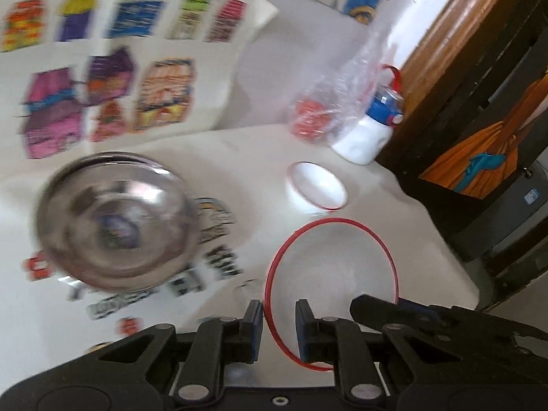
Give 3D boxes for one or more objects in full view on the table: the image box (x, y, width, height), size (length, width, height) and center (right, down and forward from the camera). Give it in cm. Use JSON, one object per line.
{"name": "metal bowl", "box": [36, 152, 163, 141], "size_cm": [16.6, 14.8, 3.2], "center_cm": [-15.1, 1.2, 25.8]}

